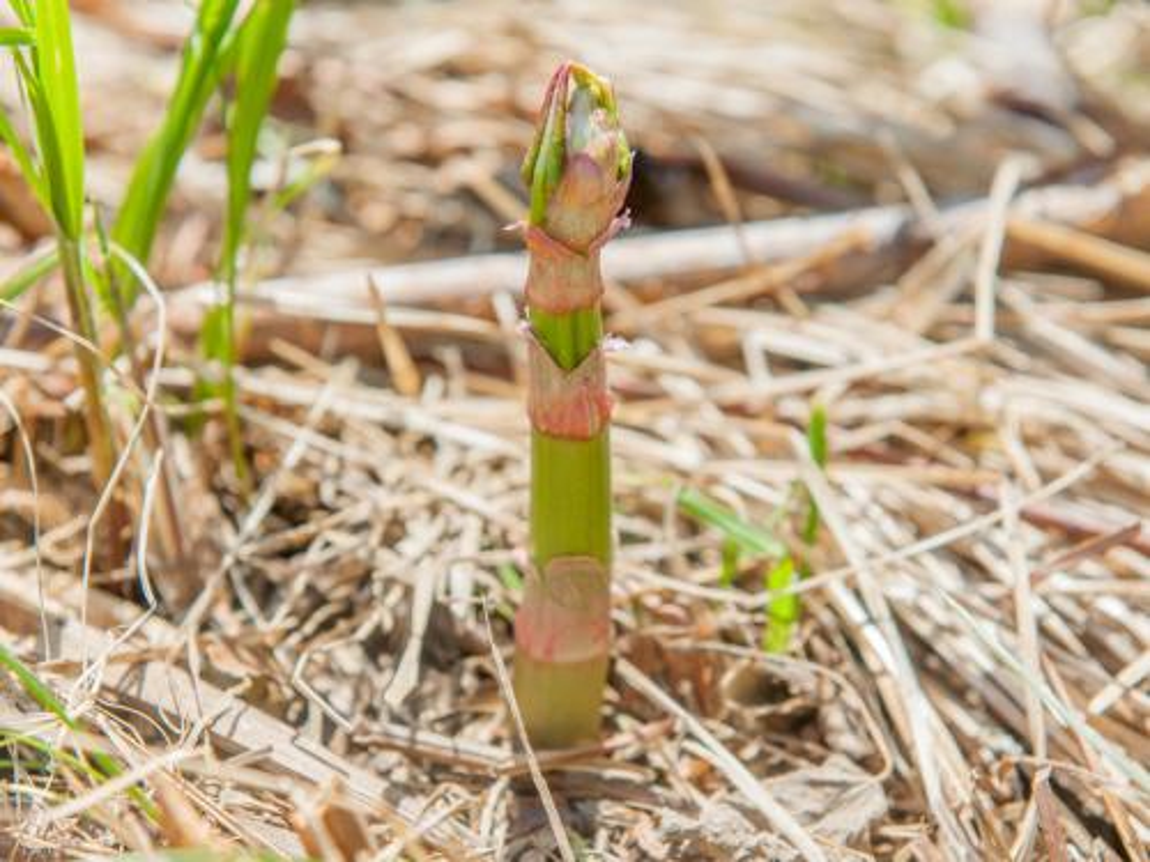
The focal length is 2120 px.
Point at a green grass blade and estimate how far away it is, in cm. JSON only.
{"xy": [822, 465], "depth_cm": 43.1}
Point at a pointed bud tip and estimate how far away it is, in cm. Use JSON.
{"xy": [576, 143], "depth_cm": 33.5}
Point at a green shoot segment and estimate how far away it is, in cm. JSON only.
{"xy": [566, 410], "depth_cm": 35.9}
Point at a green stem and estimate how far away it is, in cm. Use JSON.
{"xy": [557, 539], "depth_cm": 37.2}
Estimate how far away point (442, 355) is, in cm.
51.3
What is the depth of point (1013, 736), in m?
0.41
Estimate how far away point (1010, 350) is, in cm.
52.8
